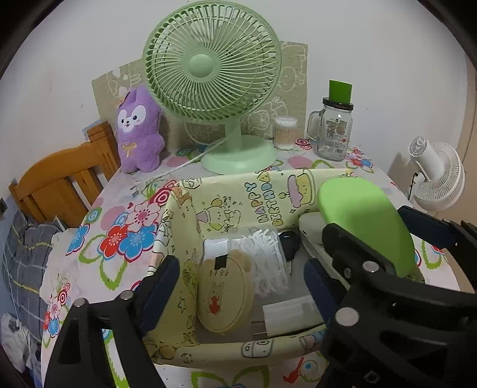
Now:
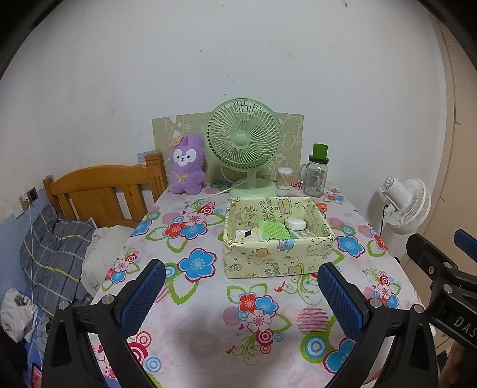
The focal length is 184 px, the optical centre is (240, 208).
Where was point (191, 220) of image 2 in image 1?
[137, 219]
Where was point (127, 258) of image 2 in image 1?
[59, 296]
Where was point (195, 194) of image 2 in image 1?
[152, 170]
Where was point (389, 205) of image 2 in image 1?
[419, 174]
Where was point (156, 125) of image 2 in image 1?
[98, 87]
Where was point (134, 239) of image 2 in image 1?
[68, 261]
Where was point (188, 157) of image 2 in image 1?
[135, 118]
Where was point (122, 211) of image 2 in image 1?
[83, 202]
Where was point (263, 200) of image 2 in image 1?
[254, 179]
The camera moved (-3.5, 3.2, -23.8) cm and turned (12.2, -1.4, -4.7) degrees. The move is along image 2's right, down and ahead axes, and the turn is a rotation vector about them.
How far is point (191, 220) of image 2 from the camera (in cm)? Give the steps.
In image 1: (137, 219)
Lens distortion: too large to triangulate
Depth ≈ 52.1 cm
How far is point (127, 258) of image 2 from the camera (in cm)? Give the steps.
In image 1: (59, 296)
Lens distortion: too large to triangulate
Depth ≈ 37.6 cm
